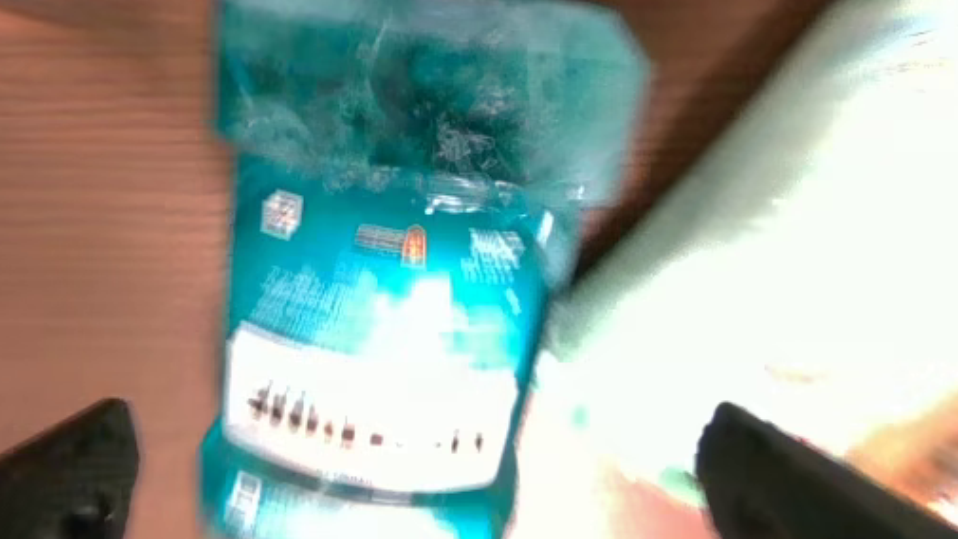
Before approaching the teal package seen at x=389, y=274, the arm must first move 0.3 cm to the left and 1.4 cm up.
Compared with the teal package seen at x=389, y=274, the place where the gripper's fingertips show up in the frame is lower.
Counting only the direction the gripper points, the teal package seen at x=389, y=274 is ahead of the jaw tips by 2.5 cm.
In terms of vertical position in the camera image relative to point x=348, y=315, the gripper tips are further down.
